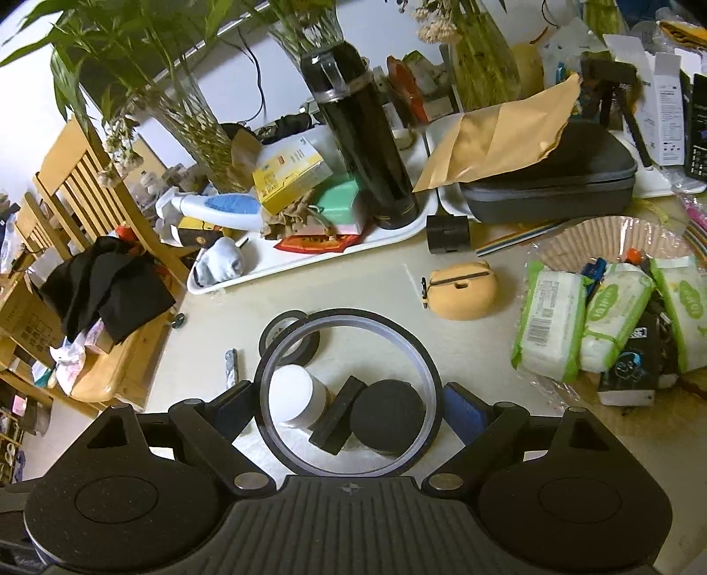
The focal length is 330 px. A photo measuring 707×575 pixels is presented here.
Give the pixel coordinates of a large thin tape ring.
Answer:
[427, 367]

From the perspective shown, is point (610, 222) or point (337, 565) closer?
point (337, 565)

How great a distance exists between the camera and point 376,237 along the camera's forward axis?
416 mm

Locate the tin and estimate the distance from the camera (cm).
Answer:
(294,394), 26.4 cm

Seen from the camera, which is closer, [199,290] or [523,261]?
[523,261]

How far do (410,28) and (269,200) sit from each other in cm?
73.2

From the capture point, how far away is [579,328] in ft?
0.70

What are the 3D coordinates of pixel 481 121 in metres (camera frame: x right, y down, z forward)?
(0.136, -0.192, 0.286)

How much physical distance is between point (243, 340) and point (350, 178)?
0.25m

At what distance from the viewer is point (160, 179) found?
1.01 m

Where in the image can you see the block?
(338, 414)

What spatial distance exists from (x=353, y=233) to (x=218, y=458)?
0.38 m

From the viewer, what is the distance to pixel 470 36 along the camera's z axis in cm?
31.7

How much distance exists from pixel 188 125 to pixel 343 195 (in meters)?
0.31

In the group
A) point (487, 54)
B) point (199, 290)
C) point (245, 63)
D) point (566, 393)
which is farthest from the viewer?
point (245, 63)

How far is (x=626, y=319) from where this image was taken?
18.5 cm

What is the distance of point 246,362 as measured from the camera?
391 millimetres

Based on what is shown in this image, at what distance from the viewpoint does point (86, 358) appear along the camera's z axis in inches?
24.43

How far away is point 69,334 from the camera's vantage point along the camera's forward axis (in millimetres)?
605

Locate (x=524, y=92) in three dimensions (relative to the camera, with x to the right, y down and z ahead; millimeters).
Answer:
(266, -327, 376)

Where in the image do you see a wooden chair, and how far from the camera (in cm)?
(89,195), 66.9 cm
